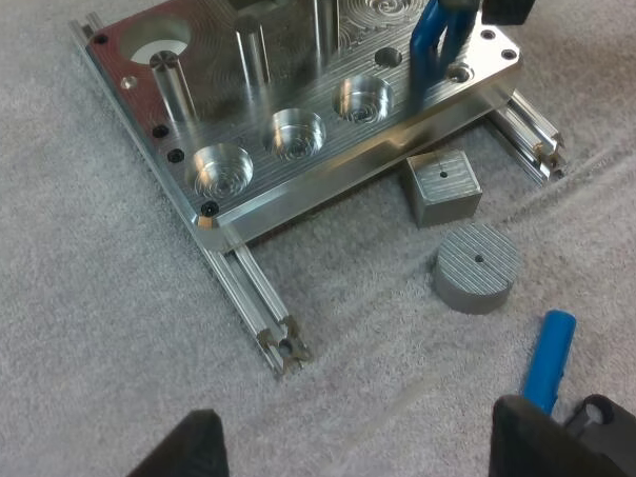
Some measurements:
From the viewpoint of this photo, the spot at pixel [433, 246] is 420 mm away.
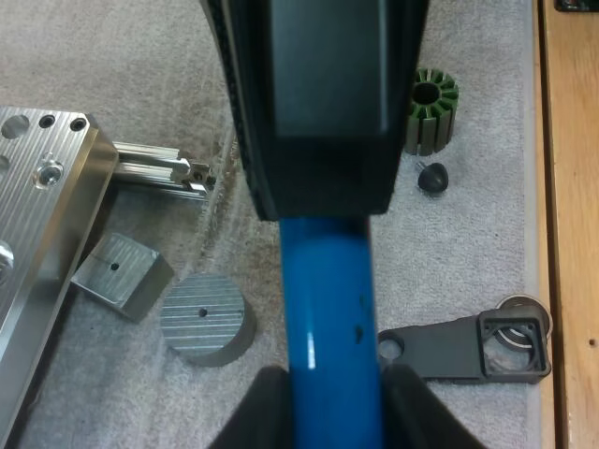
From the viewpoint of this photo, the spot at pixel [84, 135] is 350 mm away.
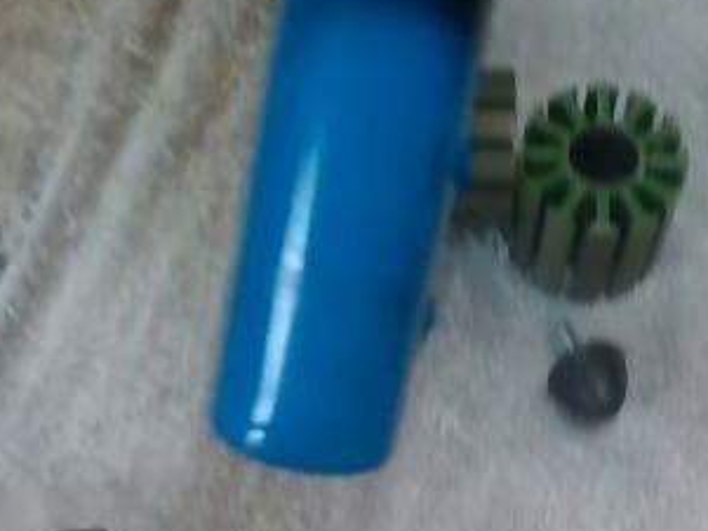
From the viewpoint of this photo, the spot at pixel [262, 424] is 128 mm away.
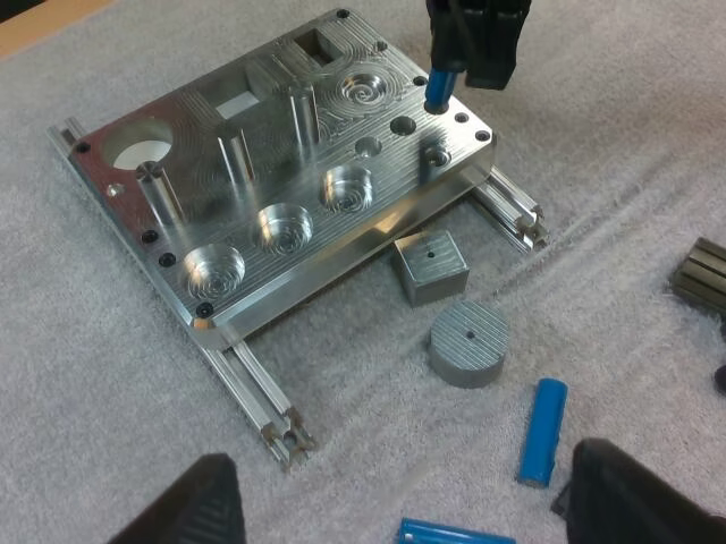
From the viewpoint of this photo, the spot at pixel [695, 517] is 77 mm away.
